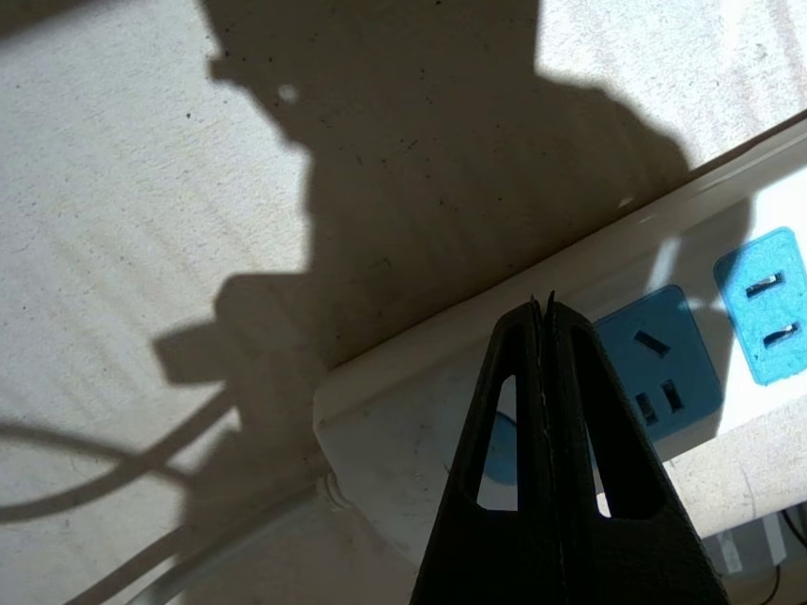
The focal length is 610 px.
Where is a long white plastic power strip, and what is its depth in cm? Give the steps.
Location: (393, 400)
Endpoints: (654, 202), (760, 414)
Span in pixels = sqrt((760 - 654)**2 + (414 - 202)**2) = 237 px
True span ~ 5.6 cm
Depth = focal length * true span / span in pixels = 610 * 5.6 / 237 = 14.4 cm
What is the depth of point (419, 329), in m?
0.147
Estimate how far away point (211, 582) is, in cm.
17.6
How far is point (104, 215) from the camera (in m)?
0.132
